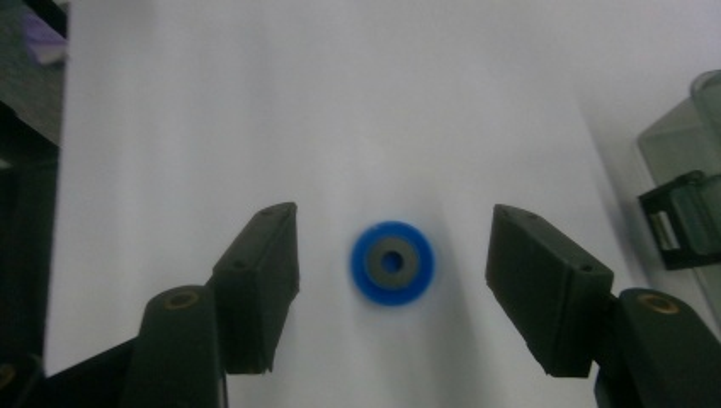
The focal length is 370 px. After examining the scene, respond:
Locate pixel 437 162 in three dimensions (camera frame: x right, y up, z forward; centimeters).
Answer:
(3.0, 1.6, 14.4)

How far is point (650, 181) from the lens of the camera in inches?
5.35

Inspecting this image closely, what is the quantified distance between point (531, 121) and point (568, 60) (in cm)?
3.4

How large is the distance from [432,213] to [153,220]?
109mm

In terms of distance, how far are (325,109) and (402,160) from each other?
0.128ft

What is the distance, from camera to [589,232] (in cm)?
13.2

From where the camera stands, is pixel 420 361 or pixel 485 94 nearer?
pixel 420 361

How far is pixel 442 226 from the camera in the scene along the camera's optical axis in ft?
0.449

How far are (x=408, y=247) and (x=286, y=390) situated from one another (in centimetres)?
6.4

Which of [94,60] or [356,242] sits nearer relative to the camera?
[356,242]

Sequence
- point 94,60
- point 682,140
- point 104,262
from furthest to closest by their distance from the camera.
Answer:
1. point 94,60
2. point 104,262
3. point 682,140

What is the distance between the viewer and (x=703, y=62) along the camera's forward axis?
0.149 meters

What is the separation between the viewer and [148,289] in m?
0.138

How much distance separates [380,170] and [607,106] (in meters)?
0.094

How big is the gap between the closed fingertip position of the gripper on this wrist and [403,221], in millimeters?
27

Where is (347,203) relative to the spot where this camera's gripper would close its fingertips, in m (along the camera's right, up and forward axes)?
(-0.013, 0.007, 0.030)

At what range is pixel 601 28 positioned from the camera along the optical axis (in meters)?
0.157

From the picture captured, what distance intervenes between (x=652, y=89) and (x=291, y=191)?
0.149 metres

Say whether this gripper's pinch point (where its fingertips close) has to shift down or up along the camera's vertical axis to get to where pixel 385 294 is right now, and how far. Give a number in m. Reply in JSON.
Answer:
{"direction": "down", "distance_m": 0.024}

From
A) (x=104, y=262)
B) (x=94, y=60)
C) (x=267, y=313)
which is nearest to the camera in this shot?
(x=267, y=313)

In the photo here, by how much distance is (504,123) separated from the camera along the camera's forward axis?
0.147 metres

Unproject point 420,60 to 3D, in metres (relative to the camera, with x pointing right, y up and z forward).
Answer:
(0.026, 0.062, 0.158)

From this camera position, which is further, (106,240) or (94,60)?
(94,60)

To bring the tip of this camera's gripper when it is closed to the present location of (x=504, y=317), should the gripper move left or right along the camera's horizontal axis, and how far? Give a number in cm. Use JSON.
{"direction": "right", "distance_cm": 4.1}

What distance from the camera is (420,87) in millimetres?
155

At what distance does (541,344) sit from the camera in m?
0.073

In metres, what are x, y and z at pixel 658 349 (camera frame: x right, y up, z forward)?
(0.042, -0.020, 0.052)
